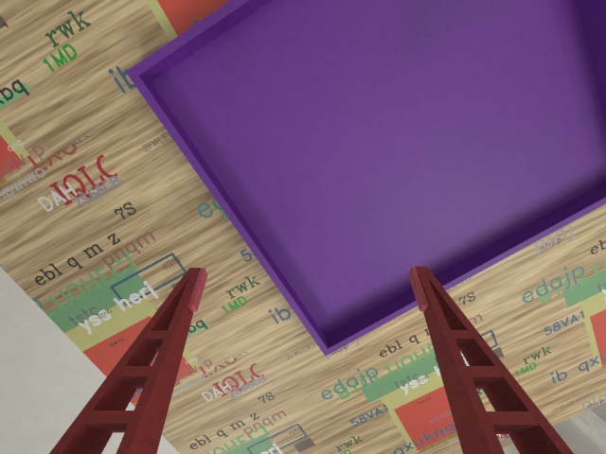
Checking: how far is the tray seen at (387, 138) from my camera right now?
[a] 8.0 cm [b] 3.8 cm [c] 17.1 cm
c
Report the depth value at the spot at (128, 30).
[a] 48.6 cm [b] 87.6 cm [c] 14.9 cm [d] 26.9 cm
c
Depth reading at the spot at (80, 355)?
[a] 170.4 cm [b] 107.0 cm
b
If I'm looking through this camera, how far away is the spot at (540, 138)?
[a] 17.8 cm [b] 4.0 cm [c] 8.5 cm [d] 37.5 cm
a
